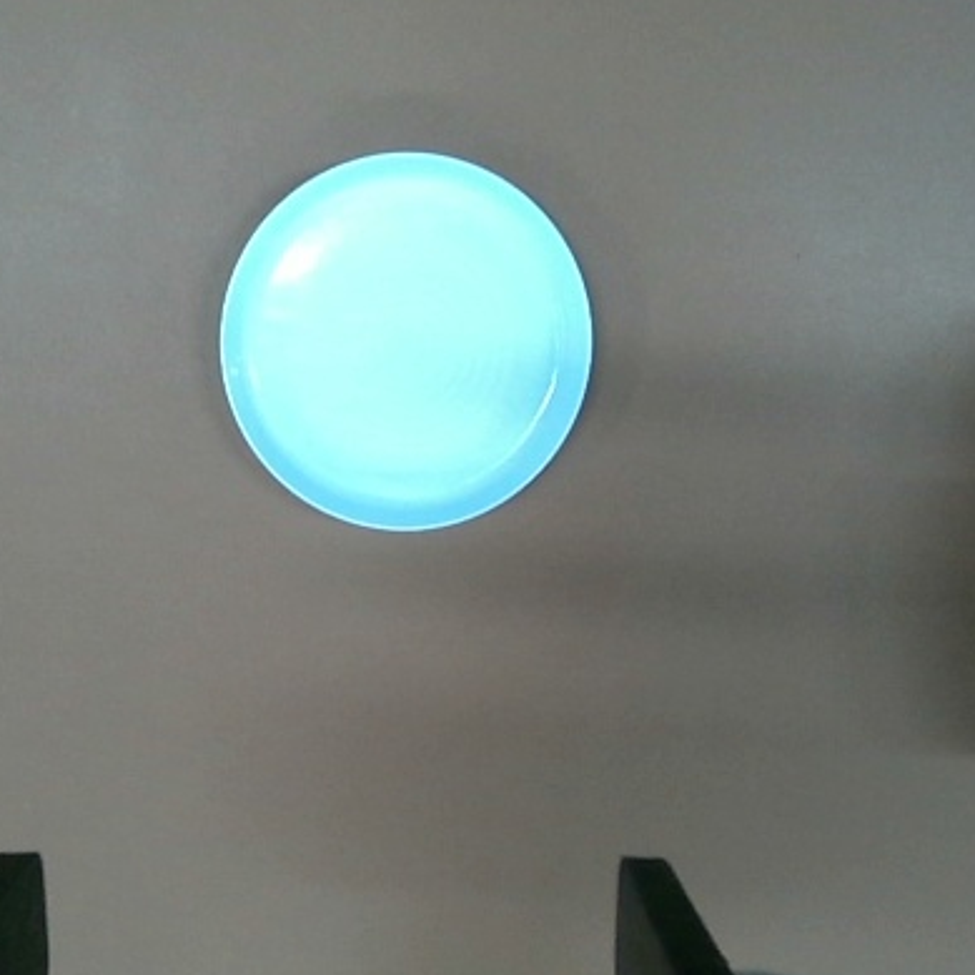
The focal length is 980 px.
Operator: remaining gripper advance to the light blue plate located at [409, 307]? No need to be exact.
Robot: Around 34 centimetres.
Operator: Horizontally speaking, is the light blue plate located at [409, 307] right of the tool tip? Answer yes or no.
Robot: Yes.
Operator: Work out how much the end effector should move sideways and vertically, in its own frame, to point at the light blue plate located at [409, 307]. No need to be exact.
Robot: Right by 2 centimetres, up by 15 centimetres.
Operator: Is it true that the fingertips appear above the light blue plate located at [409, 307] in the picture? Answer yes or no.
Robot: No.
